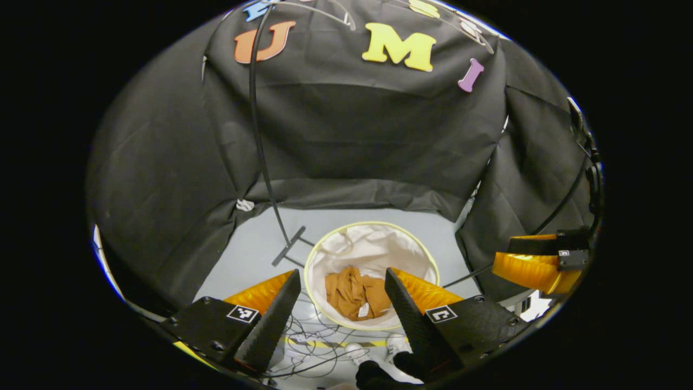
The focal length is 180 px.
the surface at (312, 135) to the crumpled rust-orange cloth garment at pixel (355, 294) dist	768mm.
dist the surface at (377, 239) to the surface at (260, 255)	755mm.
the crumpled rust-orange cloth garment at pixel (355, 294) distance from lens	463mm.
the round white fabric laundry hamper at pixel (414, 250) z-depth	503mm.
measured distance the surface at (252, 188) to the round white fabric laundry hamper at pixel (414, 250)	996mm.
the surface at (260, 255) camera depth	912mm.
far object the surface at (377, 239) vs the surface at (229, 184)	The surface at (229, 184).
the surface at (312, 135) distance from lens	772mm.
